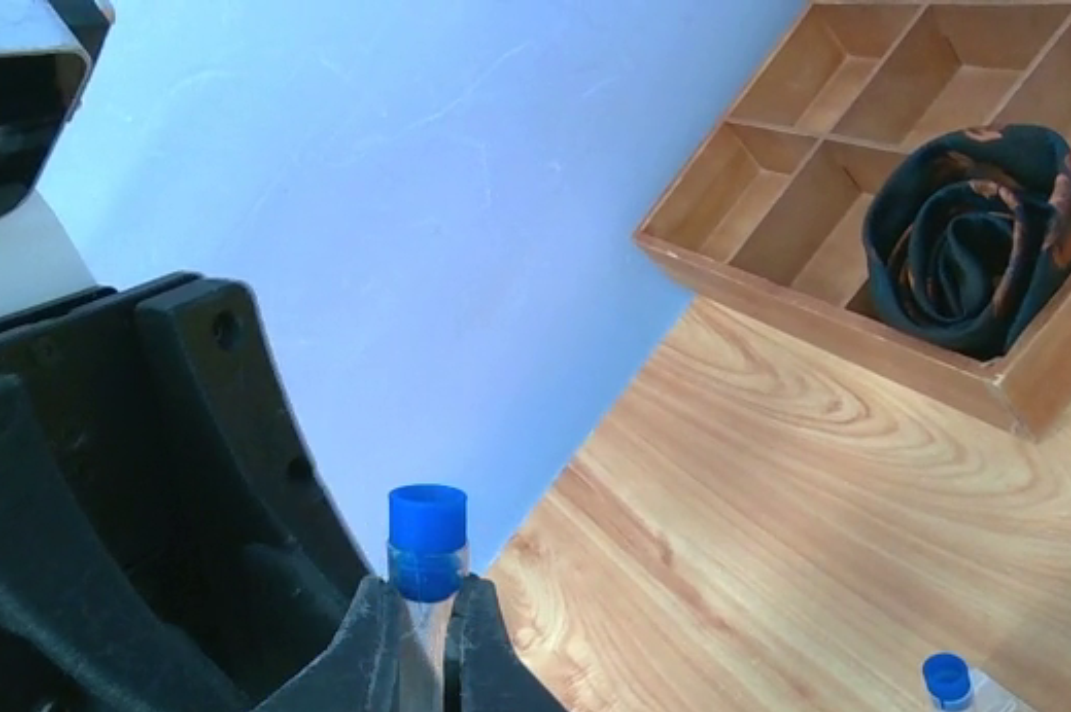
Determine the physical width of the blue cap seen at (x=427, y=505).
1.2 cm
